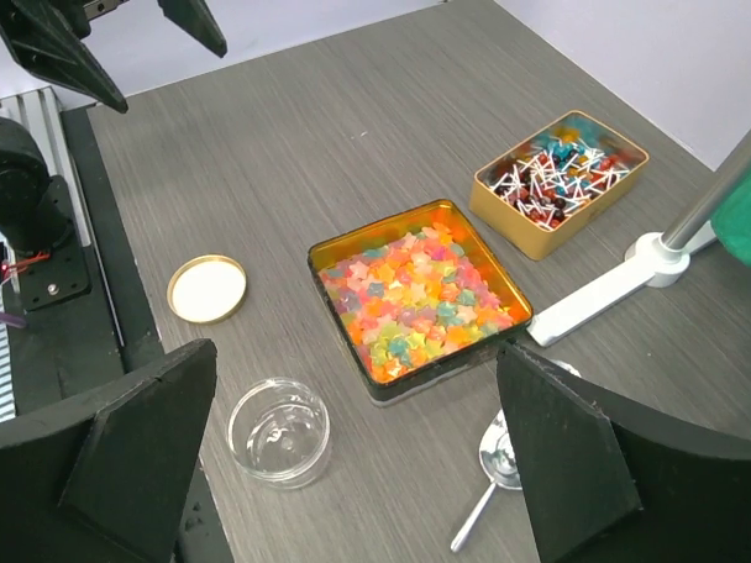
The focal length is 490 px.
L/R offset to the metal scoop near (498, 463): 4.6 inches to the right
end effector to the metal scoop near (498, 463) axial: 2.8 inches
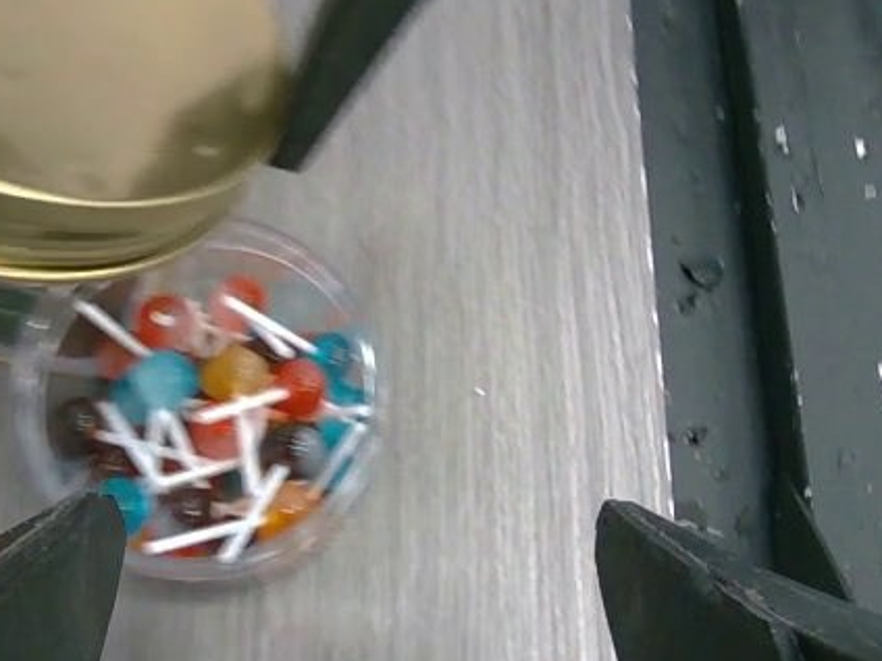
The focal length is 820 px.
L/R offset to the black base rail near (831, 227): 6.3 inches to the right
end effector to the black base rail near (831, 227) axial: 5.6 inches
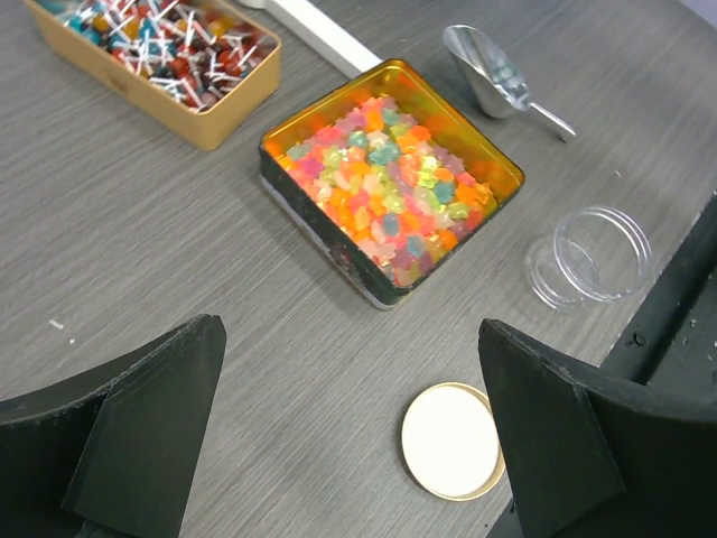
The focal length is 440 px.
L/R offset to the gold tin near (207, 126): 4.7 inches to the left
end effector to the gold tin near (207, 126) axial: 9.6 inches
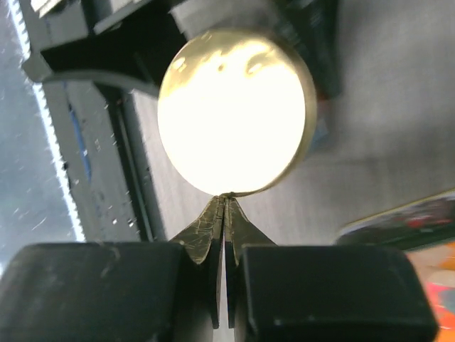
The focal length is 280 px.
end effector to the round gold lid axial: 0.9 inches
